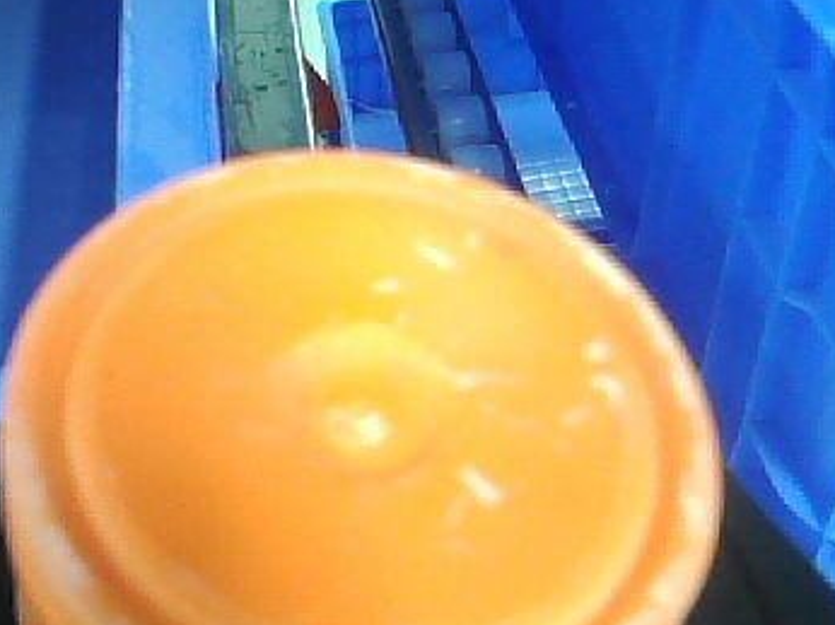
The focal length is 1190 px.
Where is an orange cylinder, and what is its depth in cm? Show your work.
Position in the image: (360, 425)
Endpoints: (1, 469), (720, 469)
Apparent span = 720 − 1 = 719 px
Physical span ≈ 4.8 cm
Depth = focal length × physical span ÷ apparent span = 1190 × 4.8 ÷ 719 = 7.9 cm
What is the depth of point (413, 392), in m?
0.080
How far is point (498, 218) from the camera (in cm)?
8.9
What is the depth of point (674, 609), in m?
0.074
